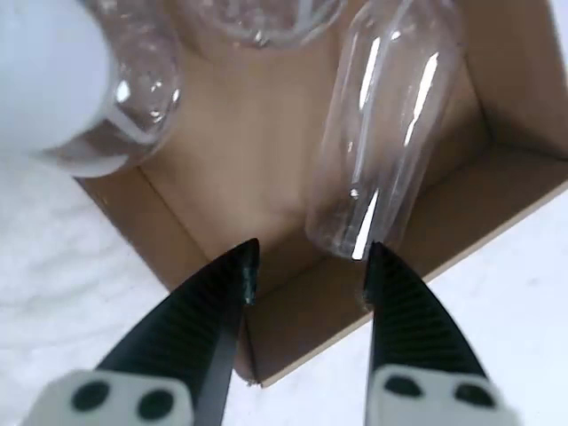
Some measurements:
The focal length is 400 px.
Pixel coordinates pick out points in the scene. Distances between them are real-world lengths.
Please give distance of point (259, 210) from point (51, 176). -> Best guess: 4 inches.
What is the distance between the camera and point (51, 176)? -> Point (51, 176) sits about 7 inches away.
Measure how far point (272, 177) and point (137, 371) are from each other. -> Roughly 5 inches.
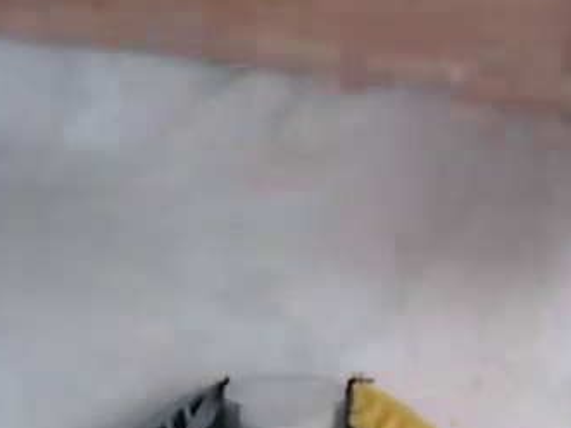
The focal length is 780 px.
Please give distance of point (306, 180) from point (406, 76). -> Best guess: 1 inch.
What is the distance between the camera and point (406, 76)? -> Point (406, 76) sits about 5 inches away.
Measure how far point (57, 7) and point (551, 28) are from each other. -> Roughly 3 inches.
